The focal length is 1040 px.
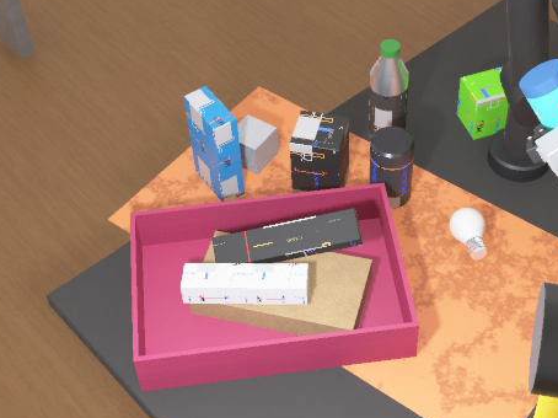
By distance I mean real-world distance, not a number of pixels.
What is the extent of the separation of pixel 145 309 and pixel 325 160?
0.344 metres

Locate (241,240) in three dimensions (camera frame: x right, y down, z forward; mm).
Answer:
(-53, 44, 1463)

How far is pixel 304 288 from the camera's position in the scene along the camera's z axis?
4.620 feet

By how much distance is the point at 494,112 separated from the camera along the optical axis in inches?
65.74

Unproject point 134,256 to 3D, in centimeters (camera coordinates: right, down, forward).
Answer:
(-20.5, 6.7, 148.1)

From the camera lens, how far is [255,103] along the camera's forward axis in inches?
70.23

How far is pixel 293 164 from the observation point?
5.174 ft

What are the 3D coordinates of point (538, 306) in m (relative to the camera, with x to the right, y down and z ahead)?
(0.181, 0.068, 0.721)

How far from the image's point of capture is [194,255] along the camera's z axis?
156.9 cm

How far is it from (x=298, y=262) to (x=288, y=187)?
0.191 meters

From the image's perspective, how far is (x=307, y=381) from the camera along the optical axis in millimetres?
1420

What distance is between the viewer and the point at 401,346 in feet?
4.630

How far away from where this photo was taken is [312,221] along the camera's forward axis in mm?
1452

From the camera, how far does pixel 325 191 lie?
1544 mm
